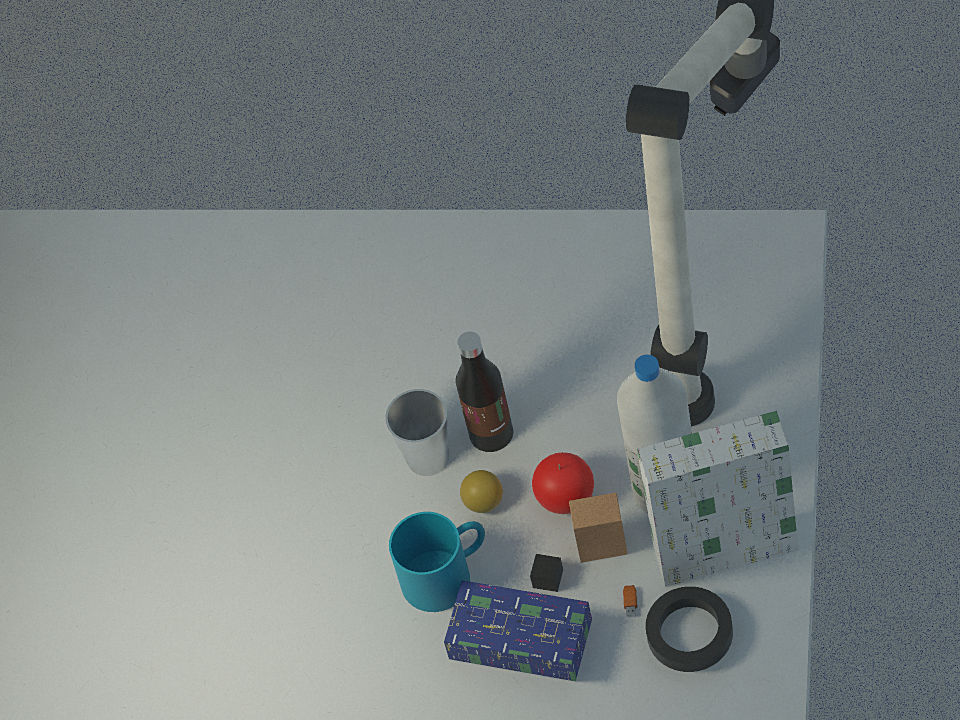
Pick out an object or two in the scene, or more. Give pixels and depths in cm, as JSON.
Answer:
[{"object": "USB stick", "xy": [630, 600], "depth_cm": 421.1}]

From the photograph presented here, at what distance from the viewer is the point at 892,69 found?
566.6cm

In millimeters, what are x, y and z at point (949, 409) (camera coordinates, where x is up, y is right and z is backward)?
(-80, 760, -5293)

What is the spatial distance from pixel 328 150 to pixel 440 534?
1.605m

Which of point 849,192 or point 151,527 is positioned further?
point 849,192

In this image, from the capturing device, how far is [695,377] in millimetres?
4285

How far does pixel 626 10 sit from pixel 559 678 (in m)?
1.936

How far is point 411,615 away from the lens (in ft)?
13.947

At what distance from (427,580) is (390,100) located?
69.21 inches

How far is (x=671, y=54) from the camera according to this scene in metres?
5.743

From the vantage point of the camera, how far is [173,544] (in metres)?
4.353

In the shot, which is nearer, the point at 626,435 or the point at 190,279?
the point at 626,435

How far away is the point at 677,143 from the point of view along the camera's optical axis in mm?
3911

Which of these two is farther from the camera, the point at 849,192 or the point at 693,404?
the point at 849,192

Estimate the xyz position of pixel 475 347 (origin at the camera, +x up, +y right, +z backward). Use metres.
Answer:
(0.016, -0.006, -4.182)

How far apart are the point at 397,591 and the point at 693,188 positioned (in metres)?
1.518

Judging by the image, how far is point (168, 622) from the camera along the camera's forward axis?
4.291 m

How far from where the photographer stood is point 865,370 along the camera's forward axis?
5.352 meters
